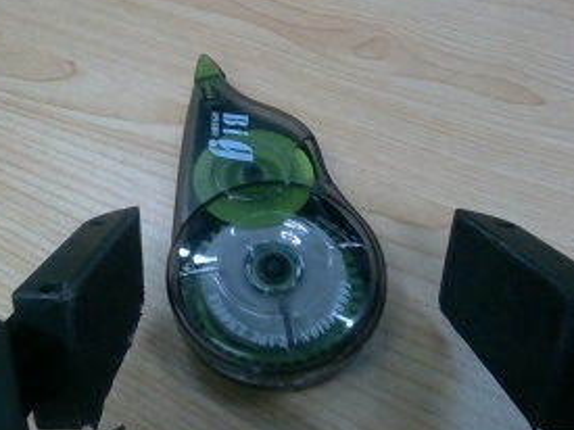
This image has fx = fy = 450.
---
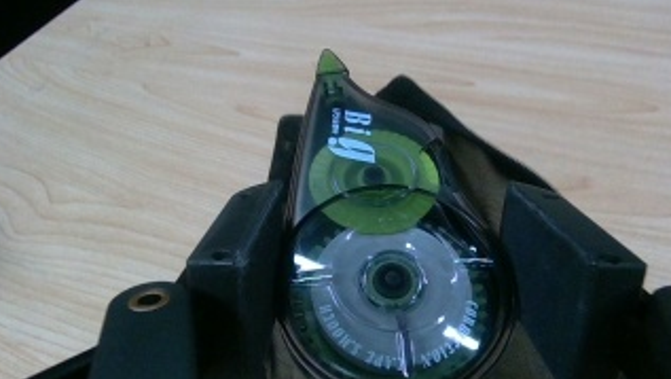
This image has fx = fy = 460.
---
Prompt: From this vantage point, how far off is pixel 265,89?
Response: 315 mm

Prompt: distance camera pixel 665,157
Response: 221 mm

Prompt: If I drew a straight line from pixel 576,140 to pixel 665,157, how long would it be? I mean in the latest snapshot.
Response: 41 mm

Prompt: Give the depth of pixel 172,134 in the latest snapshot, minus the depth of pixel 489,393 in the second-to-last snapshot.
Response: 198 mm

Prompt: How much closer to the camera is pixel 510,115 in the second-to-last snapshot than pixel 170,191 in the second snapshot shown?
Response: 118 mm

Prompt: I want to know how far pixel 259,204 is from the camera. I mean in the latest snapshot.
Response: 90 mm

